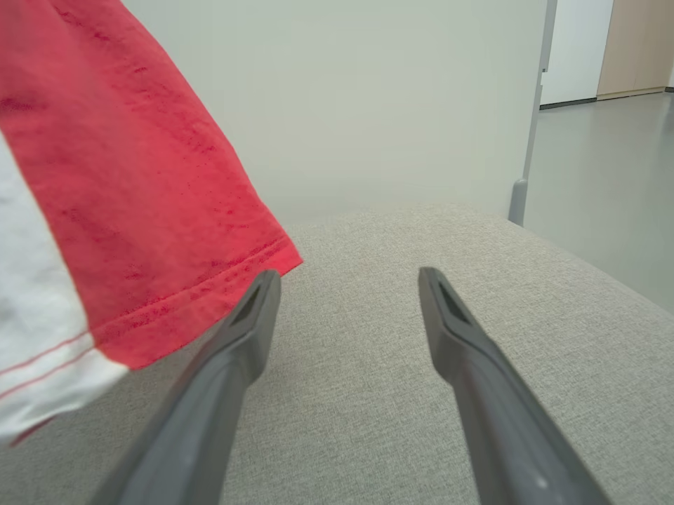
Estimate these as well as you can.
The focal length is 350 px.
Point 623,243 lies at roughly 1306 mm from the camera.
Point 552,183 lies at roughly 1829 mm from the camera.
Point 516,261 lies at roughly 366 mm from the camera.
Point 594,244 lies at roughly 1324 mm from the camera.
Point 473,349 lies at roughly 78 mm from the camera.
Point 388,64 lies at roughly 720 mm from the camera.
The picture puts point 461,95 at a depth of 789 mm.
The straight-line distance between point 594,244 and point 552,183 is 627 mm.
